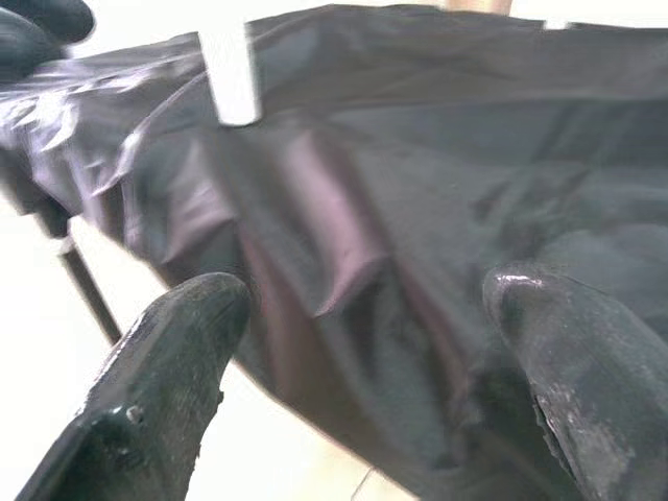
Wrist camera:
<question>Would you say the point at (406, 304) is behind the point at (483, 368), depth-wise, from the camera's view?</question>
<answer>Yes</answer>
<question>Would you say the point at (160, 459) is behind the point at (335, 288), depth-wise, from the camera's view?</question>
<answer>No</answer>
<question>Would you say the point at (463, 344) is behind the point at (264, 231), depth-wise, from the camera's view?</question>
<answer>No</answer>
<question>Tell me the distance between the camera and the point at (183, 427).</question>
<answer>2.7 inches</answer>
<question>Determine the distance from the point at (335, 288) to the point at (483, 368).</question>
<answer>2.2 inches</answer>
